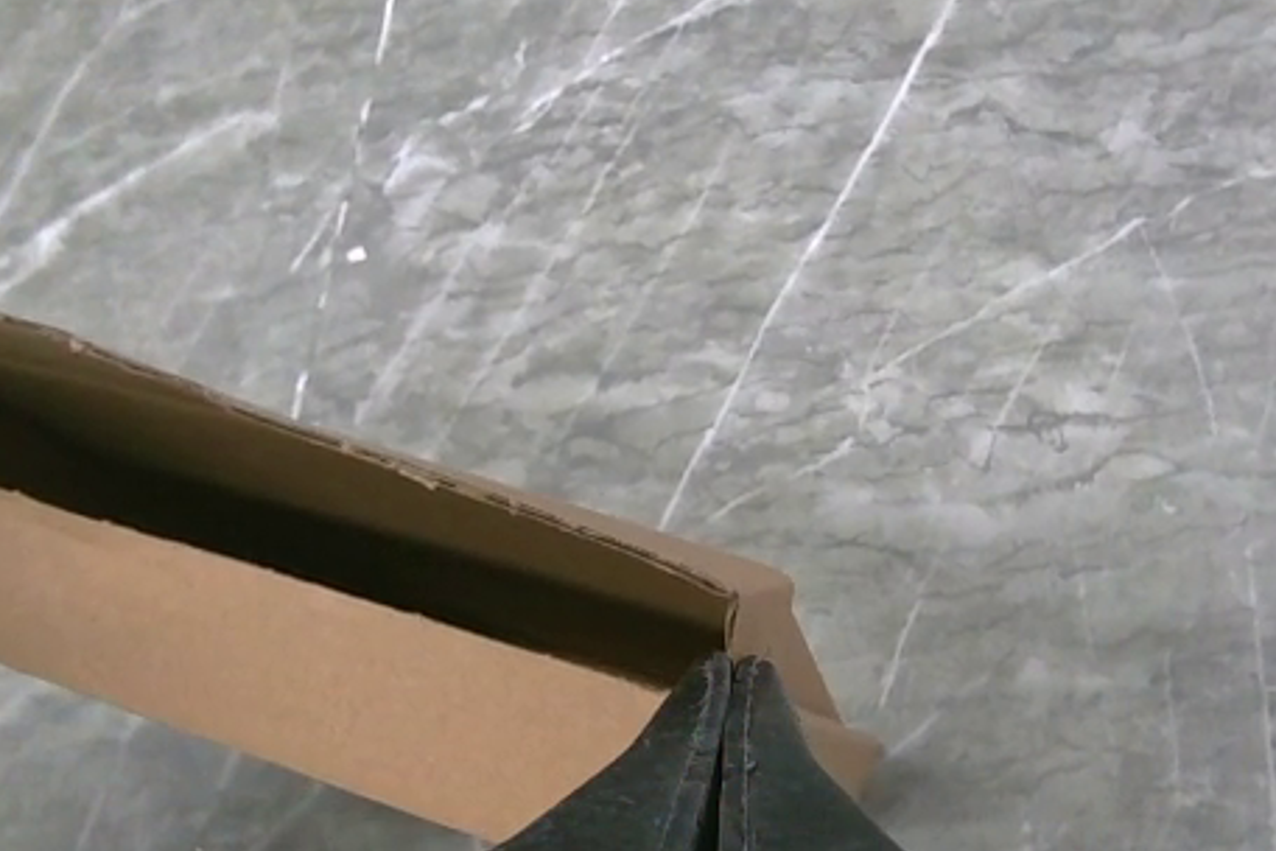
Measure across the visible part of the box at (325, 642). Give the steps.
Actual span ≈ 5.2 cm
Endpoints: (285, 766), (388, 455)
Span in the image = √((388 - 285)² + (766 - 455)²) = 328 px
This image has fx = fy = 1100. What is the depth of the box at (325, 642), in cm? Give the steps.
Depth = focal length · actual span / span in the image = 1100 · 5.2 / 328 = 17.4 cm
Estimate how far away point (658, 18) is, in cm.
36.5
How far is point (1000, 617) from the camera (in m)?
0.291
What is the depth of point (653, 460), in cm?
32.1
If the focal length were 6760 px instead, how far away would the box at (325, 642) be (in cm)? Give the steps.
Depth = focal length · actual span / span in the image = 6760 · 5.2 / 328 = 107.2 cm
